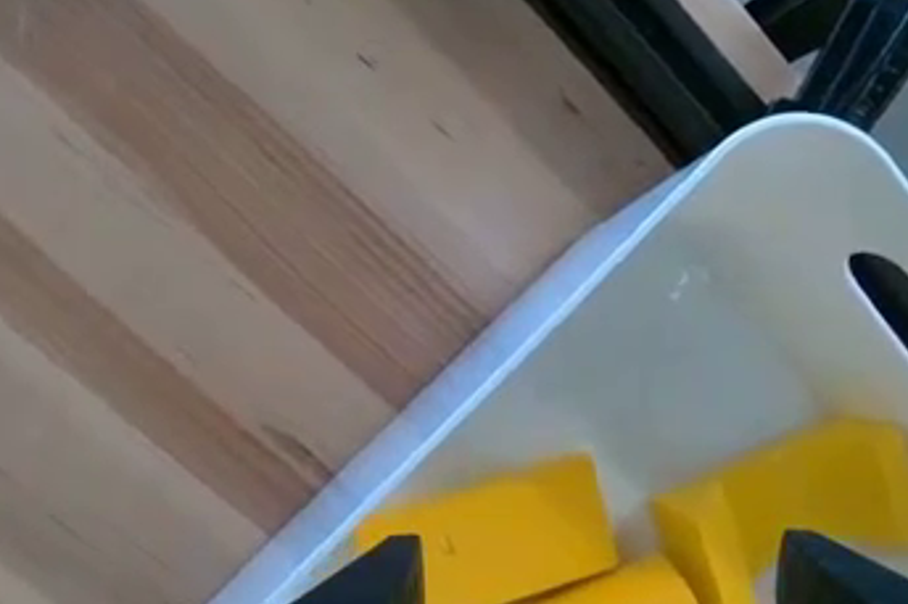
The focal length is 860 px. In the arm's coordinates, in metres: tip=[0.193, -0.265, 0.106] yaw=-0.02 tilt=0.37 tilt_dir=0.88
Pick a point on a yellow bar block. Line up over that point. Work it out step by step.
Yellow bar block: at (516, 534)
Spot straight below the gripper: (463, 462)
Offset right in the picture: about 0.011 m
Offset up in the picture: about -0.017 m
Picture right, in the arm's axes = (cos(yaw), sin(yaw)) = (cos(-0.02), sin(-0.02)) = (1.000, -0.020)
Picture up, in the arm's axes = (-sin(yaw), cos(yaw)) = (0.020, 1.000)
Move = offset right * picture right + offset up * picture up = 0.011 * (1.000, -0.020) + (-0.017) * (0.020, 1.000) = (0.011, -0.017) m
Goal = tip + move = (0.193, -0.265) + (0.011, -0.017) = (0.204, -0.282) m
Length of the move = sqrt(0.011^2 + (-0.017)^2) = 0.02025 m
Lined up before moving (within 0.02 m)? 0.02025 >= 0.02, so no
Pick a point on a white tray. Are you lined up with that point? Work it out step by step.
White tray: at (698, 336)
Spot straight below the gripper: (463, 462)
Offset right in the picture: about 0.064 m
Offset up in the picture: about 0.033 m
Picture right, in the arm's axes = (cos(yaw), sin(yaw)) = (cos(-0.02), sin(-0.02)) = (1.000, -0.020)
Picture up, in the arm's axes = (-sin(yaw), cos(yaw)) = (0.020, 1.000)
Move = offset right * picture right + offset up * picture up = 0.064 * (1.000, -0.020) + 0.033 * (0.020, 1.000) = (0.065, 0.032) m
Goal = tip + move = (0.193, -0.265) + (0.065, 0.032) = (0.258, -0.233) m
Length of the move = sqrt(0.065^2 + 0.032^2) = 0.072 m
Lined up (within 0.02 m)? 0.072 >= 0.02, so no
